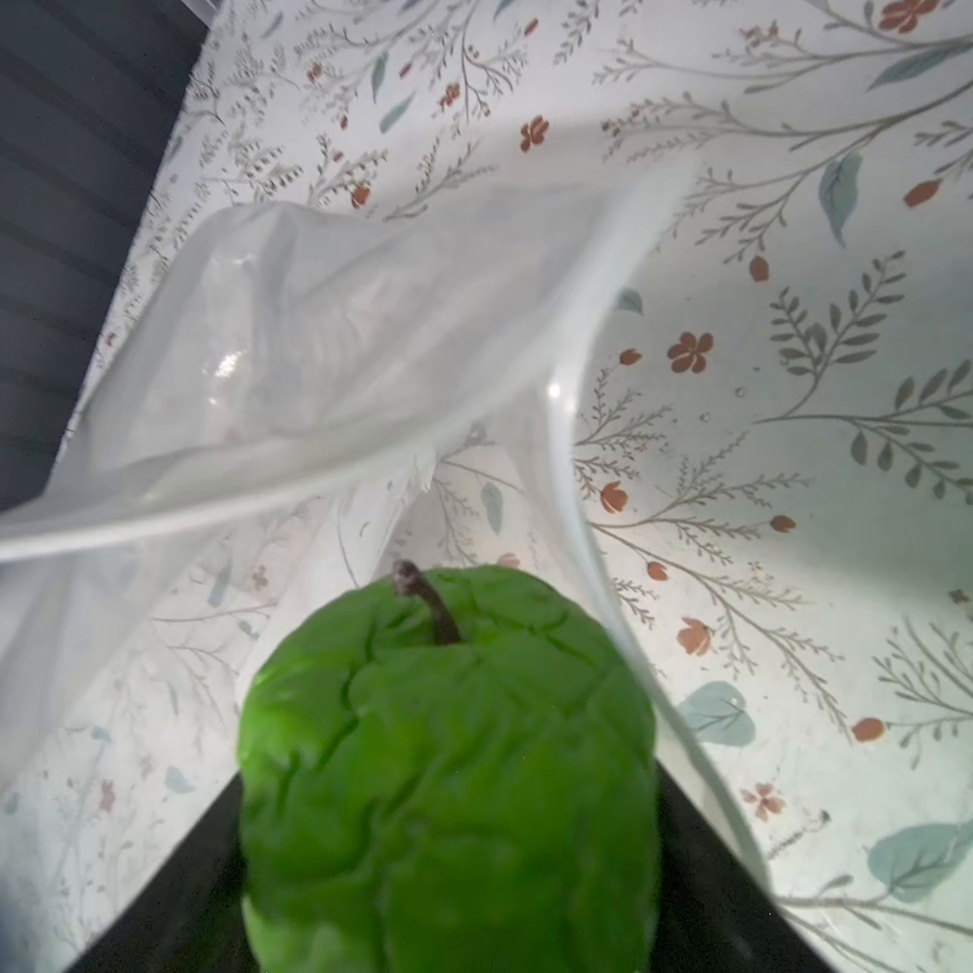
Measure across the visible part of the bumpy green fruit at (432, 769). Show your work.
Real size ≈ 5.5 cm
Edges: (241, 769), (656, 769)
Size in pixels = 656 - 241 = 415 px
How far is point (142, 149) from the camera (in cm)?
53.7
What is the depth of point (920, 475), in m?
0.169
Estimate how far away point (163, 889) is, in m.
0.065
